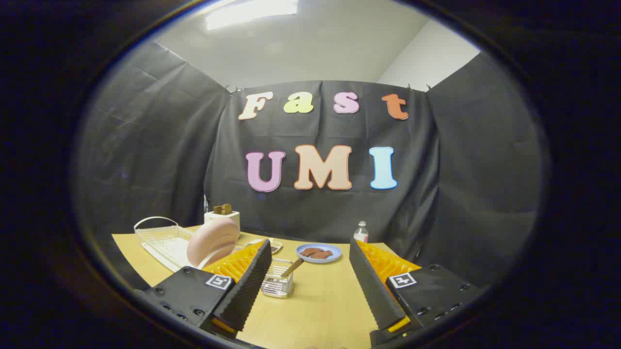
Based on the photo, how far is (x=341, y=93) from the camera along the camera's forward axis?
1069 mm

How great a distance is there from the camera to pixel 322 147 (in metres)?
1.022

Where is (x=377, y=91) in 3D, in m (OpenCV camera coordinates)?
(0.507, -0.829, 1.023)

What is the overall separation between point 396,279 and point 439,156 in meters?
1.105

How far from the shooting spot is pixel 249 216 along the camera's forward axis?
1.013 meters

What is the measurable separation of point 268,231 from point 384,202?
775 mm

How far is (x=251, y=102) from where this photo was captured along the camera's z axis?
1154 millimetres

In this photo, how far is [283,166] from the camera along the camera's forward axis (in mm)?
1032

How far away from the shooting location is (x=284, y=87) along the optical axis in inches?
45.37

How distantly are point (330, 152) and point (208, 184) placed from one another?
0.939 meters

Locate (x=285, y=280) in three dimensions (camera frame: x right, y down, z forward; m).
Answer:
(-0.070, 0.279, 0.308)

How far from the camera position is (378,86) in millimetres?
1030

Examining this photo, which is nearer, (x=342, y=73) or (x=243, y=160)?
(x=243, y=160)

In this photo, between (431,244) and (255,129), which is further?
(255,129)

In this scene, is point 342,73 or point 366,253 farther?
point 342,73

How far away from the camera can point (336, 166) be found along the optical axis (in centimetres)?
98.7

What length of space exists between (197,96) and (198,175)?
2.438 feet

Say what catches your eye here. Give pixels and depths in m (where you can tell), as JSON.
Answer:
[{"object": "pink plate", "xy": [212, 241]}, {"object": "white wire dish rack", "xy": [160, 237]}, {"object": "small wire basket", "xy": [277, 281]}, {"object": "wooden-handled spoon", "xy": [292, 267]}, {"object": "blue plate", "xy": [318, 253], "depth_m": 0.600}, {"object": "white toaster", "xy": [234, 218]}]
